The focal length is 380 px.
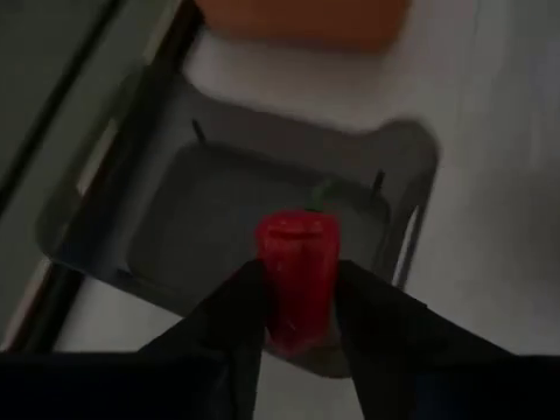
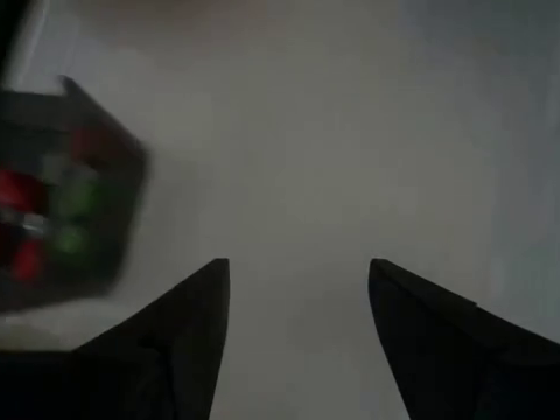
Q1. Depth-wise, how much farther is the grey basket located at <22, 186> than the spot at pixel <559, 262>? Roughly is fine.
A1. The additional distance from the camera to the grey basket located at <22, 186>, beyond the spot at pixel <559, 262>, is 6 centimetres.

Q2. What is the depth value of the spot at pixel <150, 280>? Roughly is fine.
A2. The spot at pixel <150, 280> sits 28 centimetres from the camera.

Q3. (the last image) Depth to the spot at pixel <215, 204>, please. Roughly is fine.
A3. The estimated depth of the spot at pixel <215, 204> from the camera is 28 centimetres.

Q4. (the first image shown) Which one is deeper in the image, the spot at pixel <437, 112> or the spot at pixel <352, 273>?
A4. Between the spot at pixel <352, 273> and the spot at pixel <437, 112>, the more distant from the lens is the spot at pixel <437, 112>.

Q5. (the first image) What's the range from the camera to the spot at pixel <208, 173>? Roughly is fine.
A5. The spot at pixel <208, 173> appears at a camera distance of 31 centimetres.

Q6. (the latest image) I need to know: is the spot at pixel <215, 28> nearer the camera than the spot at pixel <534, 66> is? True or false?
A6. false

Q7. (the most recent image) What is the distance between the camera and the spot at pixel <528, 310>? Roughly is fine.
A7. The image puts the spot at pixel <528, 310> at a depth of 22 centimetres.

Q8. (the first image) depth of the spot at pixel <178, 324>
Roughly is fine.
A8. The camera is separated from the spot at pixel <178, 324> by 7 centimetres.

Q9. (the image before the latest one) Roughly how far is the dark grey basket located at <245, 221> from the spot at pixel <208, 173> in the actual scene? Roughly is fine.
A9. The 3D distance between the dark grey basket located at <245, 221> and the spot at pixel <208, 173> comes to 5 centimetres.

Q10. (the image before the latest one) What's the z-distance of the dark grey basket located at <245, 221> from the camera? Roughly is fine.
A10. From where the picture was taken, the dark grey basket located at <245, 221> is about 29 centimetres away.

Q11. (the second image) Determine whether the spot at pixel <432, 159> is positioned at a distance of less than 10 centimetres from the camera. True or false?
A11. false

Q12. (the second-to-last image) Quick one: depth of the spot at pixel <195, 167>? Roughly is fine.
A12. The z-distance from the camera to the spot at pixel <195, 167> is 31 centimetres.

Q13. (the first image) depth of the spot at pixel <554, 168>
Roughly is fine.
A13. The depth of the spot at pixel <554, 168> is 28 centimetres.

